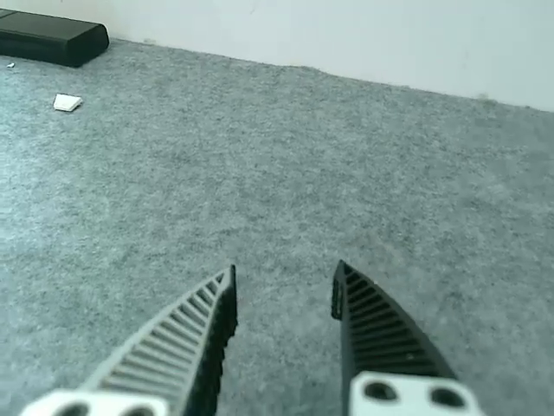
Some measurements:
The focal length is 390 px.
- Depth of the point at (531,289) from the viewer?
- 219 millimetres.
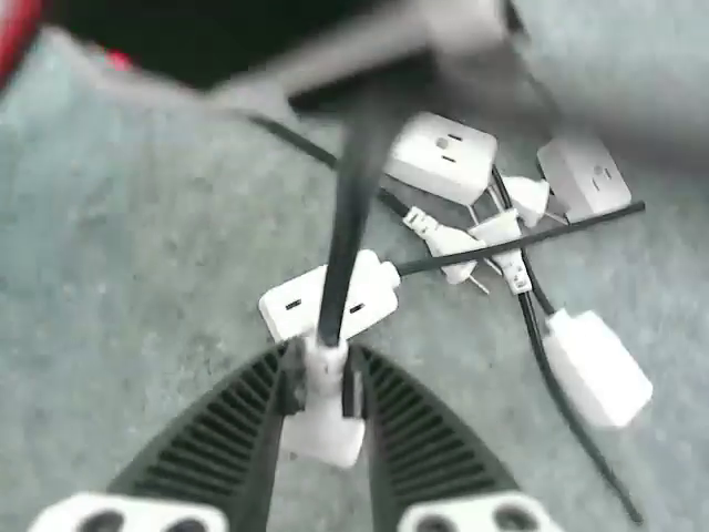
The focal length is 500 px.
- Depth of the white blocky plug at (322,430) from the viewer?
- 131 millimetres.
